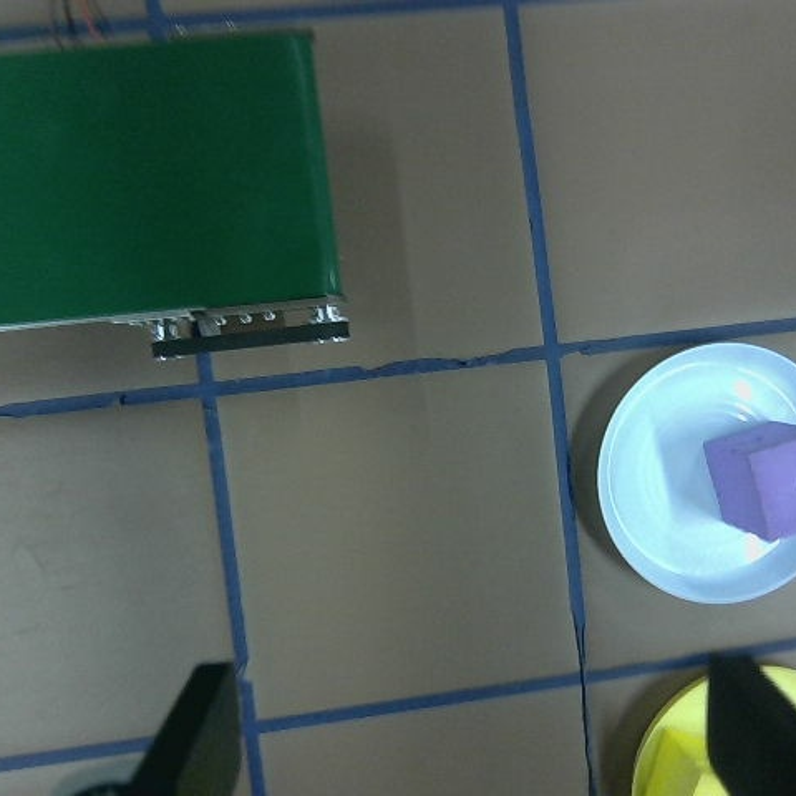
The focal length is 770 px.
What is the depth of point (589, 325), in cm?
54.4
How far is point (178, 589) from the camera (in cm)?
53.0
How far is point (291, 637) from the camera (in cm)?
54.0
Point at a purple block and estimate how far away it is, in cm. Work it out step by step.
Position in the image: (776, 473)
Edge pixels: (759, 424), (795, 533)
Span in pixels = √((795 − 759)² + (533 − 424)²) = 115 px
Physical span ≈ 8.1 cm
Distance from the camera = focal length × physical span / span in pixels = 770 × 8.1 / 115 = 54.2 cm
